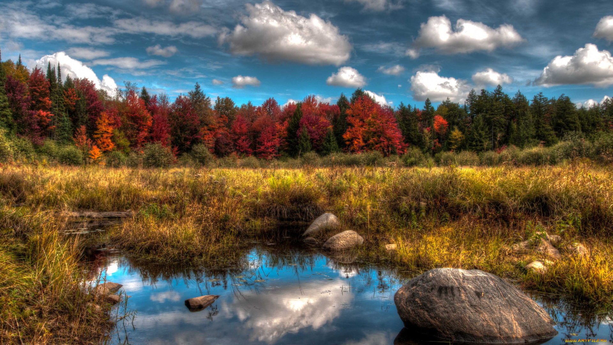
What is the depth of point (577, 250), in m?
4.67
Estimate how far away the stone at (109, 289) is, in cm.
380.1
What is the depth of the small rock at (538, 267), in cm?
433.2
